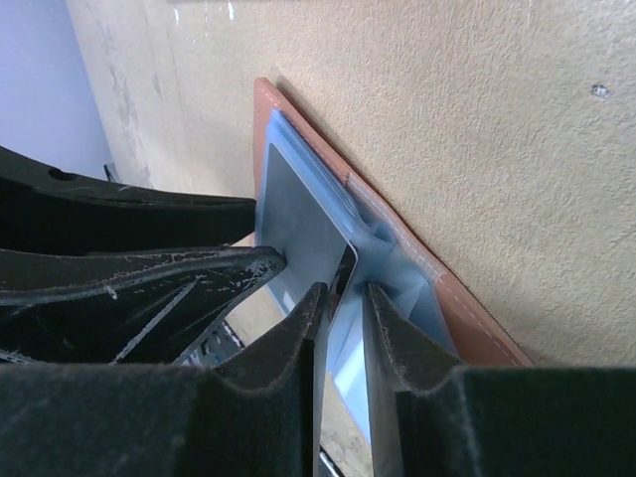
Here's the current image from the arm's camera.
depth from camera for point <198, 301>
Report lengths in centimetres. Answer in a sentence. Point <198, 301> is at a depth of 16.8 cm.
I'm wondering how far point <198, 301> is from point <360, 271>. Report lengths in centimetres. Answer in a sentence. Going straight from point <360, 271> to point <198, 301> covers 6.9 cm.
If I drew a straight line from point <454, 175> to point <209, 31>, how long would it be, in centimetres? Tell me briefly. Straight-line distance, point <454, 175> to point <209, 31>: 15.3 cm.
Of the two, point <209, 31> and point <351, 262>, which one is farther back? Answer in a sentence. Between point <209, 31> and point <351, 262>, the more distant from the lens is point <209, 31>.
